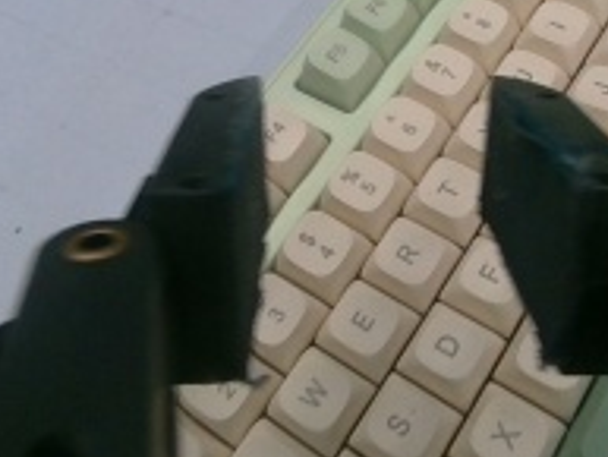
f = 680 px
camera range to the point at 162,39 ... 0.258 metres.
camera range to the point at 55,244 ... 0.078 metres.
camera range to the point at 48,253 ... 0.076 metres.
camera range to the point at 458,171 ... 0.162 metres.
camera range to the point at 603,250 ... 0.079 metres.
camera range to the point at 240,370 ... 0.087 metres.
